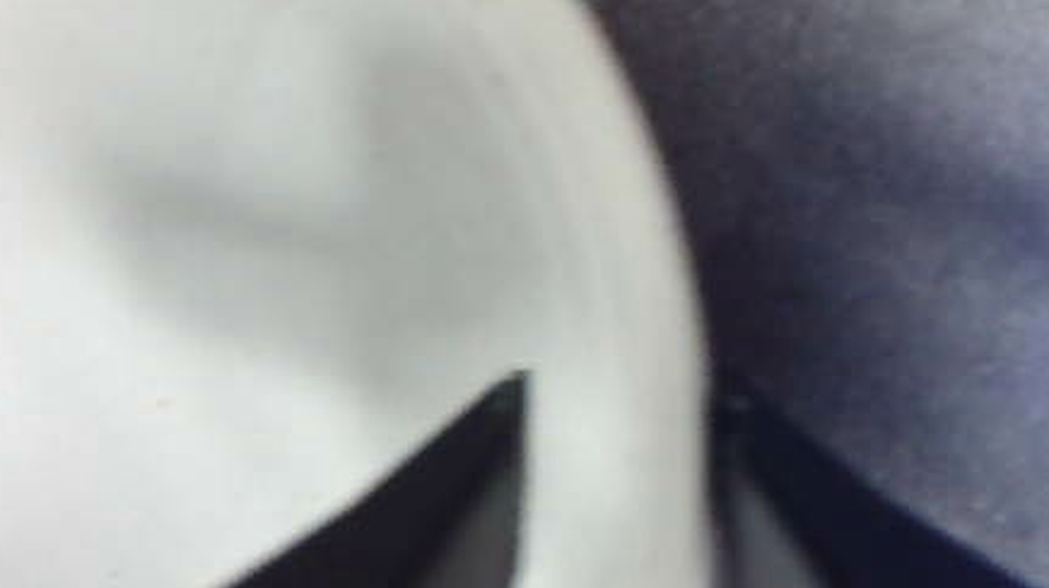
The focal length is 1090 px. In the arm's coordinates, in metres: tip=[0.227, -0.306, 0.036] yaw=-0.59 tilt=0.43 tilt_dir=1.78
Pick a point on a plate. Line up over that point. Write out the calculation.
Plate: pixel (244, 148)
Where the gripper would land: (647, 382)
Offset right in the image ≈ -0.060 m
Offset up in the image ≈ 0.031 m
Image right, in the arm's axes = (cos(yaw), sin(yaw)) = (cos(-0.59), sin(-0.59)) = (0.831, -0.556)
Image up, in the arm's axes = (-sin(yaw), cos(yaw)) = (0.556, 0.831)
Move = offset right × image right + offset up × image up = -0.060 × (0.831, -0.556) + 0.031 × (0.556, 0.831) = (-0.033, 0.059) m
Goal = tip + move = (0.227, -0.306) + (-0.033, 0.059) = (0.194, -0.247) m
Distance to move = √((-0.033)² + 0.059²) = 0.068 m
Lined up already (within 0.02 m)? 0.068 ≥ 0.02, so no
